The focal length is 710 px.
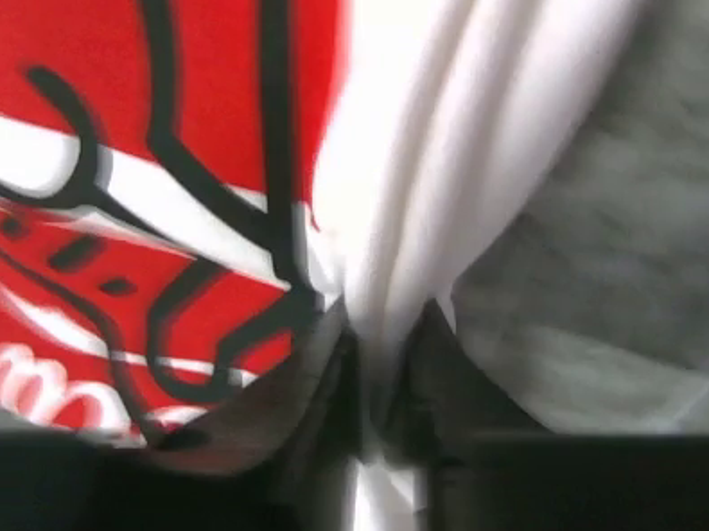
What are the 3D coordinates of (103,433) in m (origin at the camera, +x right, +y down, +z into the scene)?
(-0.071, 0.047, 0.208)

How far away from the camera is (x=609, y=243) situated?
0.129m

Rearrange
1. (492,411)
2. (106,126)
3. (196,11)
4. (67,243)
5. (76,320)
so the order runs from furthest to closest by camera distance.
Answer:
(76,320) > (67,243) > (106,126) > (196,11) > (492,411)

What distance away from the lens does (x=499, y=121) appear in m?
0.118

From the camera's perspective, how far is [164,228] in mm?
156

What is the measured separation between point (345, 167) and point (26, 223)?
85mm

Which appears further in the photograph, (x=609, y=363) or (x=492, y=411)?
(x=609, y=363)

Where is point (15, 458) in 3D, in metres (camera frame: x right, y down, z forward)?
(-0.016, 0.009, 0.035)

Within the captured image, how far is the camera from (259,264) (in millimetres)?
154

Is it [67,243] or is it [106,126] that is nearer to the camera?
[106,126]

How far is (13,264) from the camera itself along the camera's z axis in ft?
0.609

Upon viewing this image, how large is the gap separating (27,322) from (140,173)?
0.078 metres

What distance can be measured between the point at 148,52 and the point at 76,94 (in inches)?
0.82

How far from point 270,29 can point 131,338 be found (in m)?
0.097

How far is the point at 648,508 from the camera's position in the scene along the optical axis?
0.031 meters

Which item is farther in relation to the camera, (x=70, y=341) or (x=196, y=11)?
(x=70, y=341)

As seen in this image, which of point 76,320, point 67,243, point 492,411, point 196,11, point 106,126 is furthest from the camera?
point 76,320

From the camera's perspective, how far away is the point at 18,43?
0.459 ft

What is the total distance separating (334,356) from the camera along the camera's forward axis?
0.106 metres

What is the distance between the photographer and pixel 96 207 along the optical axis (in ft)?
0.520

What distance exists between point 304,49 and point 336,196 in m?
0.028

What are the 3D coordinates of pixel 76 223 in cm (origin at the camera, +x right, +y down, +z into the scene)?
(-6.3, -1.0, 16.4)
